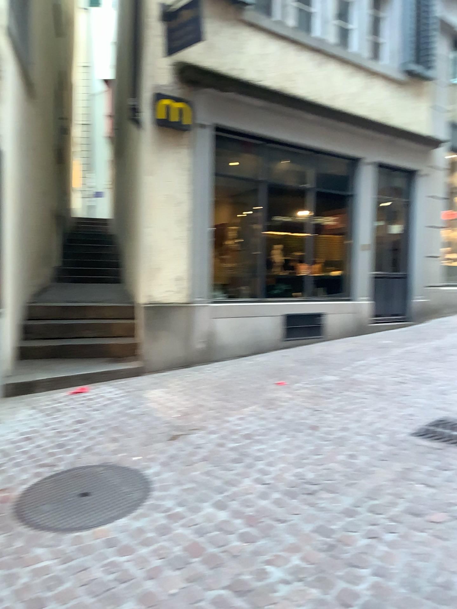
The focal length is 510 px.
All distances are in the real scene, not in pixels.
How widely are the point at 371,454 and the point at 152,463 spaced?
1.35 m

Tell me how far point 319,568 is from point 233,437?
1459mm

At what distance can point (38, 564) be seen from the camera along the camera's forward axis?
217 centimetres

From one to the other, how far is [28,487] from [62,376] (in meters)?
2.10

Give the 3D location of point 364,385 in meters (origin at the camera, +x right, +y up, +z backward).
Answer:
(1.23, -0.79, -4.57)

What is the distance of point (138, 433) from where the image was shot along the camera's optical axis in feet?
11.8

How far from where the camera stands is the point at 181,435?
354 centimetres

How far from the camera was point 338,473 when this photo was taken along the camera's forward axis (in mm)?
2891

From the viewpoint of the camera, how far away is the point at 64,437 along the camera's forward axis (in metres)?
3.54

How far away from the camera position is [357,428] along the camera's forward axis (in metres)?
3.57

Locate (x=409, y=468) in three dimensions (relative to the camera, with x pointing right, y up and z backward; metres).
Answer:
(1.05, -0.99, -2.92)

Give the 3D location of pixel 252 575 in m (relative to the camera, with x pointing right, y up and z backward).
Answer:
(0.10, -1.12, -2.05)

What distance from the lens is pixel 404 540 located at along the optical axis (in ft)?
7.23

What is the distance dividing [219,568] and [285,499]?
62 centimetres

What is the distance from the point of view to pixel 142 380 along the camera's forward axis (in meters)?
4.91

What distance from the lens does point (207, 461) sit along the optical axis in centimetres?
311

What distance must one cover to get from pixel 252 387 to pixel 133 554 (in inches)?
98.2
